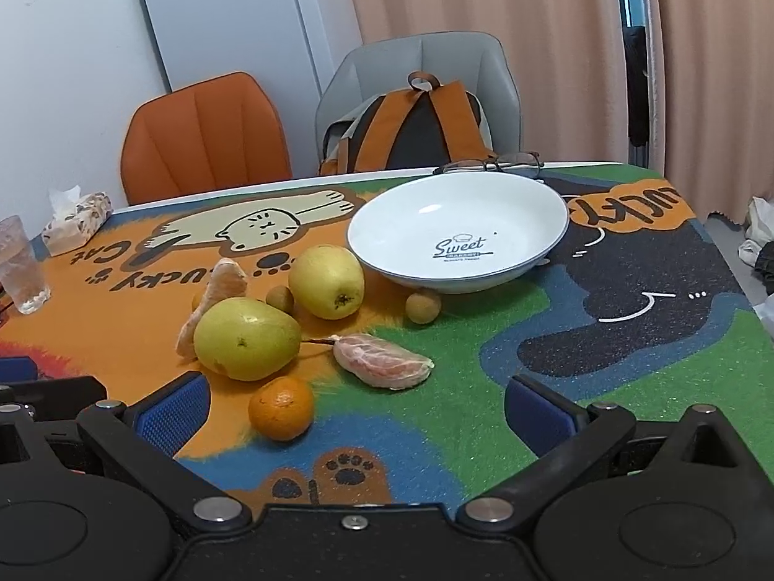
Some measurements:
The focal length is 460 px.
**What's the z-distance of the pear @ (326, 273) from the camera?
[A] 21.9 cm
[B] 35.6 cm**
B

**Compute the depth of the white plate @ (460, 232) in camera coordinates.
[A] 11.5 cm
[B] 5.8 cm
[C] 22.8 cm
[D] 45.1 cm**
D

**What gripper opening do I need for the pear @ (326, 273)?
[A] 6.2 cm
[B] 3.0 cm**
A

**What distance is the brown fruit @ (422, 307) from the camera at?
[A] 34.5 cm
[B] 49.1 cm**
A

